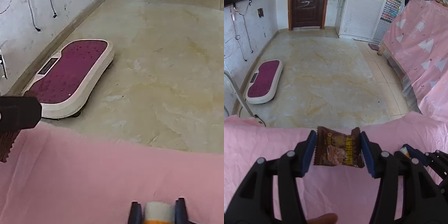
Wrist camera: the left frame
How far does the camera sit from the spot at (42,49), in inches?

Around 64.6 in.

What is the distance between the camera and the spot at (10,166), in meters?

Around 0.155 m.

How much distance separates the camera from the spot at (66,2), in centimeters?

Around 179.5 cm.

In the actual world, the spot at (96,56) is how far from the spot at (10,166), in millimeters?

Around 1270 mm.

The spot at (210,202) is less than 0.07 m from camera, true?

No.

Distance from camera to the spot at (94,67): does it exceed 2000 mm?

No.

